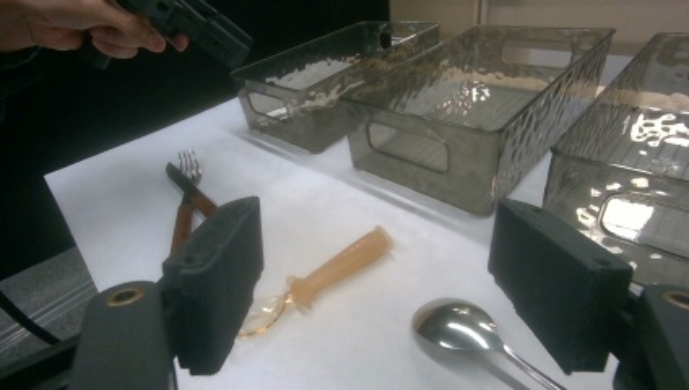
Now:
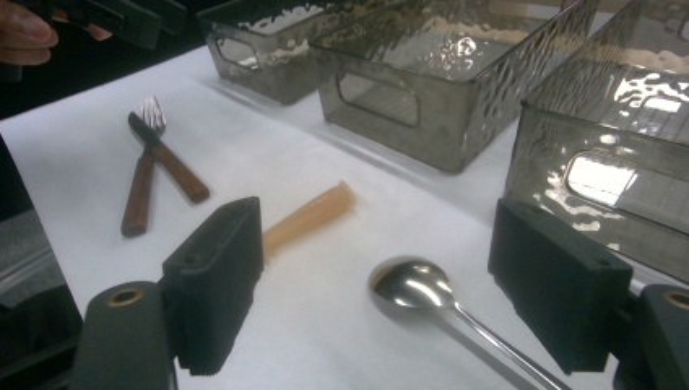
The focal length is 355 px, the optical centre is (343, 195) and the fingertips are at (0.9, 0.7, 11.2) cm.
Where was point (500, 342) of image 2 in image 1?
[547, 381]
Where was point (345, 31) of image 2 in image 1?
[371, 84]
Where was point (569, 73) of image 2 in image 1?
[591, 119]
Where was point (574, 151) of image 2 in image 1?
[607, 194]
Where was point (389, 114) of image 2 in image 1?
[418, 161]
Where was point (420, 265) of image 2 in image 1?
[460, 307]
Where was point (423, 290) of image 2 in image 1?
[467, 332]
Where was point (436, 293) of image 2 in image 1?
[481, 335]
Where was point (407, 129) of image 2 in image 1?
[436, 174]
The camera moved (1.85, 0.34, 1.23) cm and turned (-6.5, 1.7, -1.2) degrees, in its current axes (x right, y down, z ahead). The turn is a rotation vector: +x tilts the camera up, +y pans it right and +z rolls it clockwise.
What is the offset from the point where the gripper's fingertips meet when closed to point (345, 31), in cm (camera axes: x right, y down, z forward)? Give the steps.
Match in image 1: (371, 84)
Lens distortion: small
Corrected for the turn = (371, 84) rotated by (6.5, -1.7, 1.2) degrees = (364, 39)
Parallax in x = 364 - 345 = 19 px
Pixels from centre = 364 - 343 = 21 px
Depth = (focal length * move right - pixels from centre * move ahead) / parallax = (355 * 1.85 - 21 * 1.23) / 19 = (656.75 - 25.83) / 19 = 630.92 / 19 = 33.2 cm
Right of the camera = (x - centre x) * depth / focal length = (345 - 343) * 33.2 / 355 = 0.2 cm
Down from the camera = (y - centre y) * depth / focal length = (31 - 195) * 33.2 / 355 = -15.3 cm
From the fingertips = (right, down, depth) - fingertips = (0.2, -15.3, 33.2) - (0.9, 0.7, 11.2) = (-0.7, -16.0, 22.0) cm
Between the fingers? no
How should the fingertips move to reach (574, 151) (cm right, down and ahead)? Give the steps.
Match in image 1: (607, 194)
Lens distortion: small
Corrected for the turn = (607, 194) rotated by (6.5, -1.7, 1.2) degrees = (593, 159)
Parallax in x = 593 - 574 = 19 px
Pixels from centre = 593 - 343 = 250 px
Depth = (focal length * move right - pixels from centre * move ahead) / parallax = (355 * 1.85 - 250 * 1.23) / 19 = (656.75 - 307.5) / 19 = 349.25 / 19 = 18.4 cm
Right of the camera = (x - centre x) * depth / focal length = (574 - 343) * 18.4 / 355 = 12.0 cm
Down from the camera = (y - centre y) * depth / focal length = (151 - 195) * 18.4 / 355 = -2.3 cm
From the fingertips = (right, down, depth) - fingertips = (12.0, -2.3, 18.4) - (0.9, 0.7, 11.2) = (11.1, -3.0, 7.2) cm
Between the fingers? no
